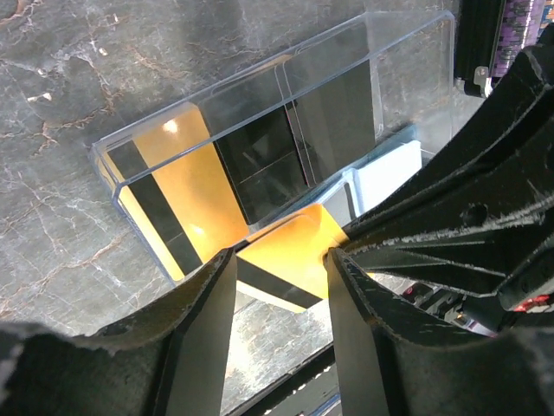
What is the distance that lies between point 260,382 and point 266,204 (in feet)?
0.608

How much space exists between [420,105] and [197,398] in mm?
297

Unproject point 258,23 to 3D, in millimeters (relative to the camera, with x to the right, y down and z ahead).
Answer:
(-10, -102, 207)

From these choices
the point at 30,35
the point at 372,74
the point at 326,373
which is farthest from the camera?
the point at 326,373

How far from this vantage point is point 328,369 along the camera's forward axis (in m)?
0.396

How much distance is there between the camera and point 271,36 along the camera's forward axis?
21.5cm

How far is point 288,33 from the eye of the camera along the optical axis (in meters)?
0.220

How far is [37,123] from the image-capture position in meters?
0.169

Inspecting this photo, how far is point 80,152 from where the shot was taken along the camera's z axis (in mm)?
185

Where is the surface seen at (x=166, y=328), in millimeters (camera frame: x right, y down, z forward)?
(-21, 23, 73)

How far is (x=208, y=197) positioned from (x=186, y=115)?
4.7 centimetres

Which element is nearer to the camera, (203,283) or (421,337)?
(421,337)

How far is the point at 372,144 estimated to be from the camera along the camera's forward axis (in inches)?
11.13

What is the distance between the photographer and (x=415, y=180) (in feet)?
0.513

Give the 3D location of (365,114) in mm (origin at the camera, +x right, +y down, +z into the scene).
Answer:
(63, -66, 266)

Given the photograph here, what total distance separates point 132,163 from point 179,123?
0.030 m

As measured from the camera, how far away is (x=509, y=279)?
156 mm

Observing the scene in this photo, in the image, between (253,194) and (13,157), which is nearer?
(13,157)

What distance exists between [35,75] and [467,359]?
18.9 cm

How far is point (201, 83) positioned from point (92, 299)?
13.7cm

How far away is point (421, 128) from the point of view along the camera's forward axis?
1.065 ft

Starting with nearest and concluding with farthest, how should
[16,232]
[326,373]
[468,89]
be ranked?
[16,232] → [468,89] → [326,373]

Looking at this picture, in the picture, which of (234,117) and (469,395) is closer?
(469,395)
